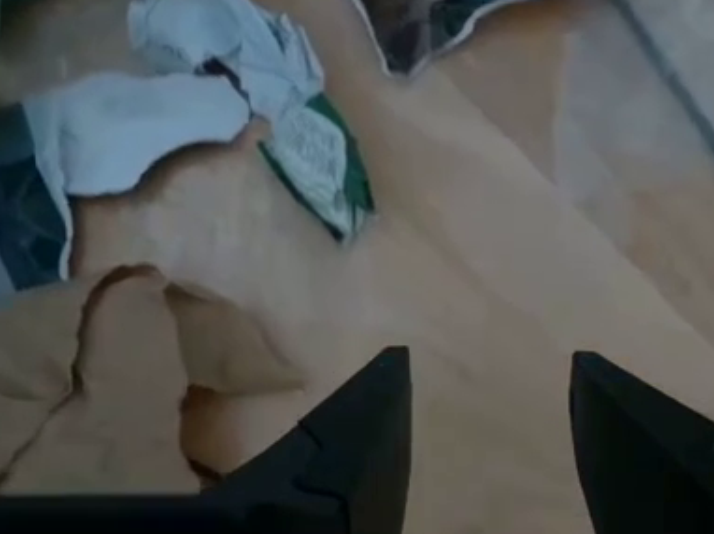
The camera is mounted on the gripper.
How far ahead of your fingertips is the scraps at (107, 122), counting only the way the gripper faces in millimetres? No need to be exact. Reply in plain English.
Answer: 110 millimeters from the fingertips.
Across and up/down, how far is the scraps at (107, 122) from where the TCP is pointing in millimetres? No need to be exact. Reply in plain English.
Answer: Approximately 118 millimeters to the left and 32 millimeters up.
